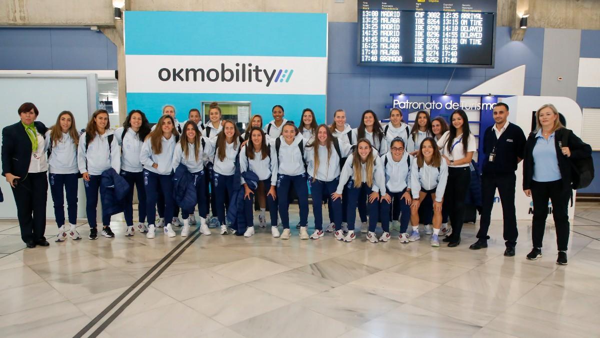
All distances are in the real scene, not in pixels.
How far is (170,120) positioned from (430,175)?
309 cm

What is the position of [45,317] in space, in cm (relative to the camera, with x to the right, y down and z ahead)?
(-172, 100, 270)

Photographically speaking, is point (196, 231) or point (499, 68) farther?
point (499, 68)

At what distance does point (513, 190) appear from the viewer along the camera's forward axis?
4133 millimetres

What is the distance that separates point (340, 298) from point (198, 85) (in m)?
5.50

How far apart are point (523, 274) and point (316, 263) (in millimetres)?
1865

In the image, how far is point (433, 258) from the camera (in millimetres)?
4066

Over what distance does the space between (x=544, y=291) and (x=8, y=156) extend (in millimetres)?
5276

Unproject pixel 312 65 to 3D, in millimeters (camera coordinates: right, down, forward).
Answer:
(236, -1919, 7418)

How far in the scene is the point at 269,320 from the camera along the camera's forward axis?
265 centimetres

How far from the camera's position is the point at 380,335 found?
2449mm

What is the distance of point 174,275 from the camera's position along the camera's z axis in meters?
3.52

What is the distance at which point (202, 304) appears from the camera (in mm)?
2900

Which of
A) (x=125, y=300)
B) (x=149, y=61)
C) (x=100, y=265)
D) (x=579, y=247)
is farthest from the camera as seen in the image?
(x=149, y=61)

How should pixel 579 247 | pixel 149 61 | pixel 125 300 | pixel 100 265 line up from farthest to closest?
pixel 149 61
pixel 579 247
pixel 100 265
pixel 125 300

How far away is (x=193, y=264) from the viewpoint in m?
3.82

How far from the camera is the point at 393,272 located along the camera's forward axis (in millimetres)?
3627

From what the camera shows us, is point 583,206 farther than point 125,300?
Yes

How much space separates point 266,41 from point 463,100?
12.9 feet

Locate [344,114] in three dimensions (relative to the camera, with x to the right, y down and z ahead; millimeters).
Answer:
(571, -703, 5160)

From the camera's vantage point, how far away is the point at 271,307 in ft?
9.32

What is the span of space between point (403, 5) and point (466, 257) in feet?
16.2

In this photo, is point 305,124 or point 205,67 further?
point 205,67
